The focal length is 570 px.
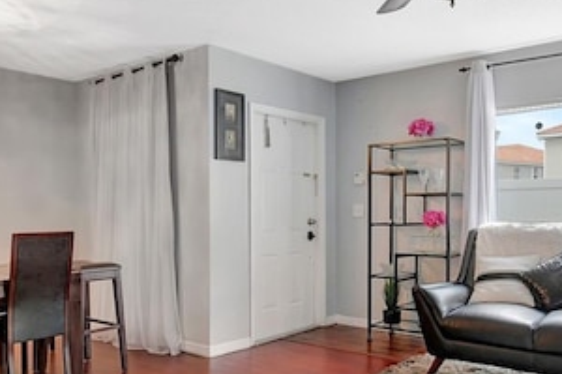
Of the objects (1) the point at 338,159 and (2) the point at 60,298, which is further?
(1) the point at 338,159

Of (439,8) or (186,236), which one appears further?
(186,236)

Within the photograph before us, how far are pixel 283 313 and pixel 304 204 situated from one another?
1.03 metres

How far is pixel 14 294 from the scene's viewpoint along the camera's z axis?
144 inches

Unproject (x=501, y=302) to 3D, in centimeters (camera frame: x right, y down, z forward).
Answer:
(143, 74, 355)

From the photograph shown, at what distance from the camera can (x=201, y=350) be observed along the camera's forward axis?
456 cm

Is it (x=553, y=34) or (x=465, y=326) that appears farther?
(x=553, y=34)

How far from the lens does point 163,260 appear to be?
15.6 ft

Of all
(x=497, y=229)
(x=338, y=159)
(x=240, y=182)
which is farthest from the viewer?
(x=338, y=159)

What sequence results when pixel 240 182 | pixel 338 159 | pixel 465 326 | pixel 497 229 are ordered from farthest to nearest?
pixel 338 159
pixel 240 182
pixel 497 229
pixel 465 326

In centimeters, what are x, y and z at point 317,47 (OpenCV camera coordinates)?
(31, -112, 453)

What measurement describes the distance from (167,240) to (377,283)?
1972 millimetres

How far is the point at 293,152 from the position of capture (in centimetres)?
538

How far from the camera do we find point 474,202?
14.7 feet

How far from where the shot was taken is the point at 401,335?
4.97 metres

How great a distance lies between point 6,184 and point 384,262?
351 centimetres

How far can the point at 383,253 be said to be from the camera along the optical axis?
531 cm

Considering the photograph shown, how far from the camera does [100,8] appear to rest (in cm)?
373

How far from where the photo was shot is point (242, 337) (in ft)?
15.7

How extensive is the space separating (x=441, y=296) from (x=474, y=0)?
1.89 meters

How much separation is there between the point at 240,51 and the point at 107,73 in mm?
1464

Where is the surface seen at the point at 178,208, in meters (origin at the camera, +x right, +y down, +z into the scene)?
(-0.82, 0.17, 4.79)

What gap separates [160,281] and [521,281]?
281cm
